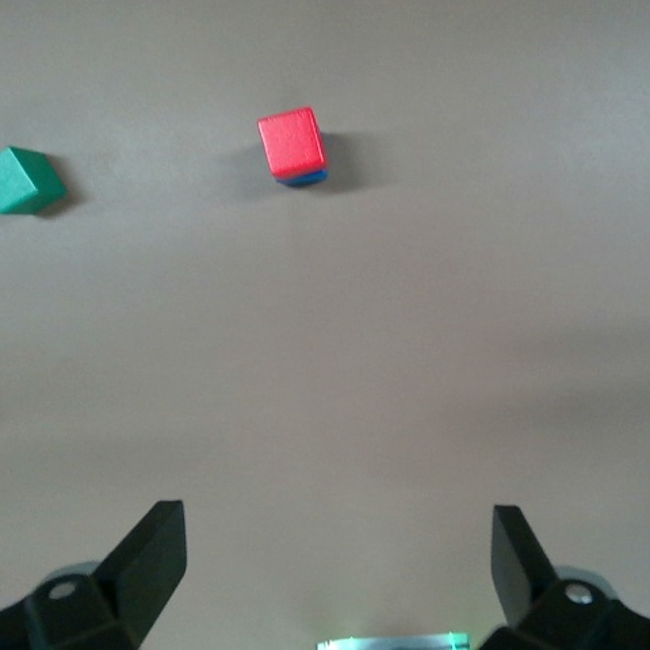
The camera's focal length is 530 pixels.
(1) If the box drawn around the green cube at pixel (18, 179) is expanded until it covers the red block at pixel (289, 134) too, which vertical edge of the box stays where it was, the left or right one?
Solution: Left
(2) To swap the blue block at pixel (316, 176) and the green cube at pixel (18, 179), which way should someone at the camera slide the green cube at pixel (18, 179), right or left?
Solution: Right
